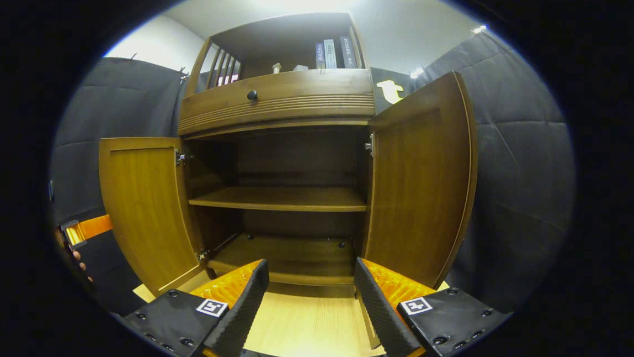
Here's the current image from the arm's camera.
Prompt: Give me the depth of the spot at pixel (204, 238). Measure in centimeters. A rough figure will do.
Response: 52

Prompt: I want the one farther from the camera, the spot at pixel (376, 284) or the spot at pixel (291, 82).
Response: spot at pixel (291, 82)

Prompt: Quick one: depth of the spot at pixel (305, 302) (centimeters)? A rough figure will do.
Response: 46

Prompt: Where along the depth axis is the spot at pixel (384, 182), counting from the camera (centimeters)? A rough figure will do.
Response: 33

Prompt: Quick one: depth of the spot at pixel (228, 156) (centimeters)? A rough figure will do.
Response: 70

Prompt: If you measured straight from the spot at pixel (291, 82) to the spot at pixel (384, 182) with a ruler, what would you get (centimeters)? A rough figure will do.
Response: 33

